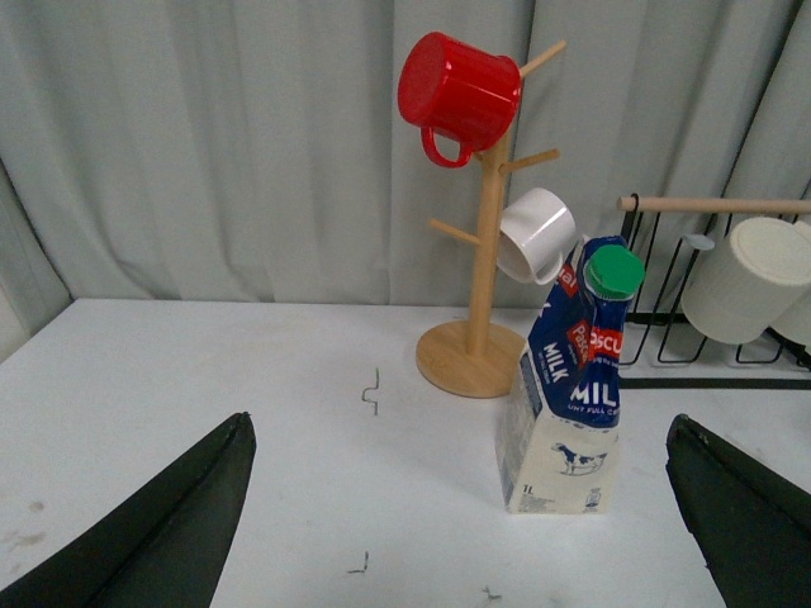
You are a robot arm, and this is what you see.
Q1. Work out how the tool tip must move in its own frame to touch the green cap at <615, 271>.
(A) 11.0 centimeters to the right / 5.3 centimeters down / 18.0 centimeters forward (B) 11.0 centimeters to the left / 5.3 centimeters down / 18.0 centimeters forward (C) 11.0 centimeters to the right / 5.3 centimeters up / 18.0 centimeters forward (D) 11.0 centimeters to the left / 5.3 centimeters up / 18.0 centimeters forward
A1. (A) 11.0 centimeters to the right / 5.3 centimeters down / 18.0 centimeters forward

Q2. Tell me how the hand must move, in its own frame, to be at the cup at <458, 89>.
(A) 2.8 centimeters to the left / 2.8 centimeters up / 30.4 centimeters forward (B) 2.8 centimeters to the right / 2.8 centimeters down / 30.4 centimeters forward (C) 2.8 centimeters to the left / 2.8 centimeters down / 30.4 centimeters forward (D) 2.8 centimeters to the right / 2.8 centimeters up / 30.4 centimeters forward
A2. (D) 2.8 centimeters to the right / 2.8 centimeters up / 30.4 centimeters forward

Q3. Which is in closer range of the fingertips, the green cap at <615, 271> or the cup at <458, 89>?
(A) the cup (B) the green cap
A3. (B) the green cap

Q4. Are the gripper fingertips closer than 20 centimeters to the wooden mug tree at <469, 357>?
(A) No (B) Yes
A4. (A) No

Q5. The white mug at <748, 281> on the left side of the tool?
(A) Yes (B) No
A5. (B) No

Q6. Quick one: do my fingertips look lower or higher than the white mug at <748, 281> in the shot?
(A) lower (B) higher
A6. (A) lower

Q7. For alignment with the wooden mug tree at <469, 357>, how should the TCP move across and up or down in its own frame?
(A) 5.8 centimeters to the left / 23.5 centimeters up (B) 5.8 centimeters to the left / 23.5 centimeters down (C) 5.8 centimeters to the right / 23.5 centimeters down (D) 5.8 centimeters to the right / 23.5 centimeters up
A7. (C) 5.8 centimeters to the right / 23.5 centimeters down

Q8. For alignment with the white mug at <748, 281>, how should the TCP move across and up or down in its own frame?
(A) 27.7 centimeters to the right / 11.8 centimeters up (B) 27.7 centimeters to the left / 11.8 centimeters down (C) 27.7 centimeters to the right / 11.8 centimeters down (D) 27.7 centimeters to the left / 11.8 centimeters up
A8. (C) 27.7 centimeters to the right / 11.8 centimeters down

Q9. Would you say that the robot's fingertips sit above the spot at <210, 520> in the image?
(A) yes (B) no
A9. (A) yes

